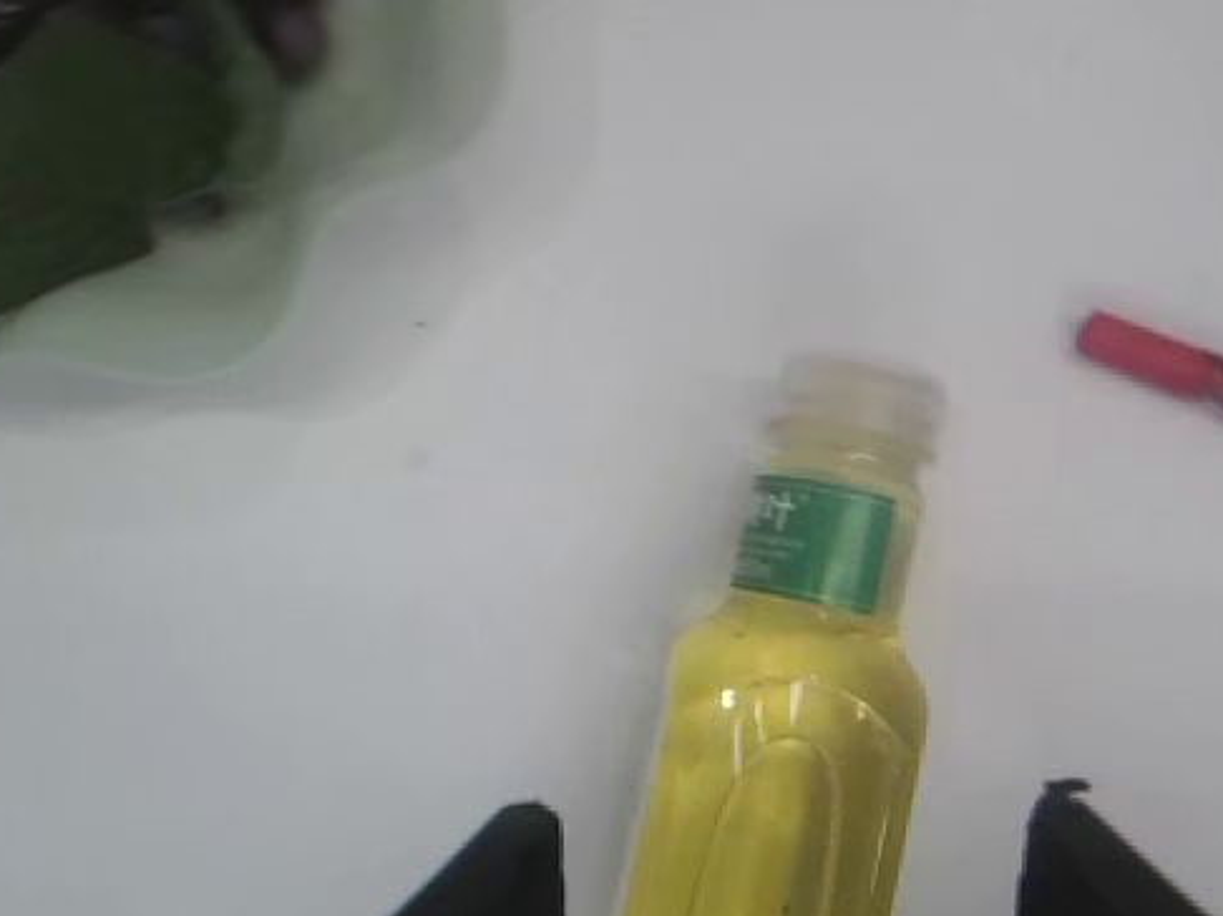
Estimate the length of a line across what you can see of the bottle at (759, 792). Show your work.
Physical size ~ 5.8 cm
Endpoints: (651, 772), (909, 820)
Size in pixels = sqrt((909 - 651)**2 + (820 - 772)**2) = 262 px
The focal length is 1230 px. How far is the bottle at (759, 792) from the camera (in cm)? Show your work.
Depth = focal length * physical size / size in pixels = 1230 * 5.8 / 262 = 27.2 cm
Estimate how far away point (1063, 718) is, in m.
0.33
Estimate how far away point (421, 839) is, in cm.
31.7
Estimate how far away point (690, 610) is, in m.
0.32
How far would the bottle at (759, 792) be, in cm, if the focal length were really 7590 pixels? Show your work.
Depth = focal length * physical size / size in pixels = 7590 * 5.8 / 262 = 168.0 cm
